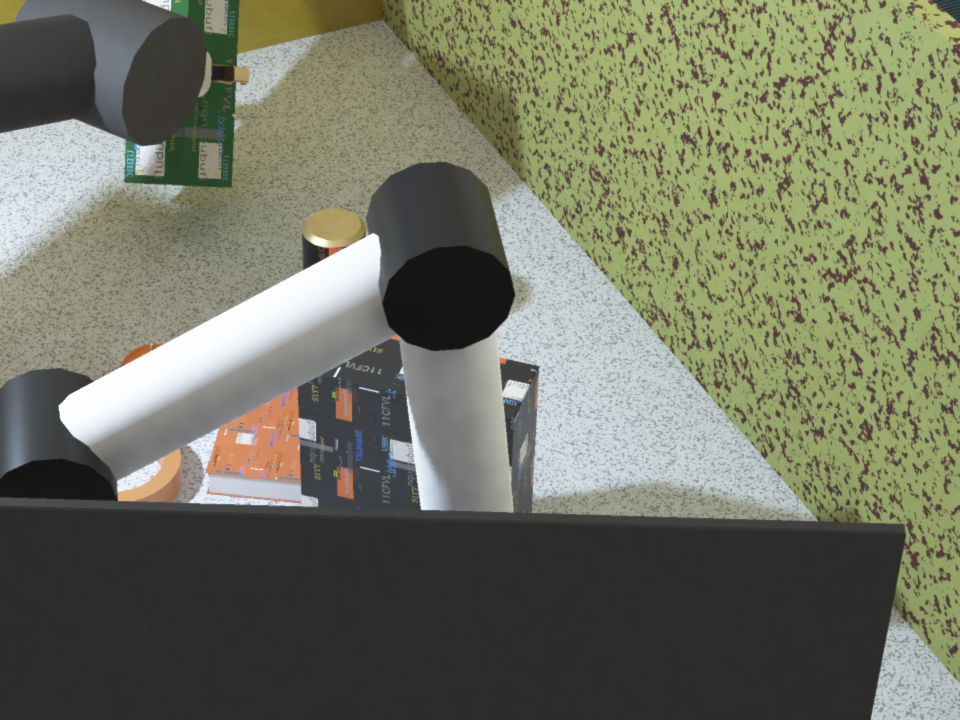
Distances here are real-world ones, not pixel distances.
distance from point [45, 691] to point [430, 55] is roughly 4.0 ft
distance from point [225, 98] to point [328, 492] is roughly 1.7 ft
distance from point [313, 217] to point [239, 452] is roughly 0.7 ft
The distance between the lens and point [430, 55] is 7.7 ft.
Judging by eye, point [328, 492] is 5.7 ft from the camera.
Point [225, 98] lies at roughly 7.0 ft from the camera.
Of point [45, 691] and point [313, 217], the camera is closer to point [45, 691].
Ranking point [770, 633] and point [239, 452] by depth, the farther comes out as point [239, 452].
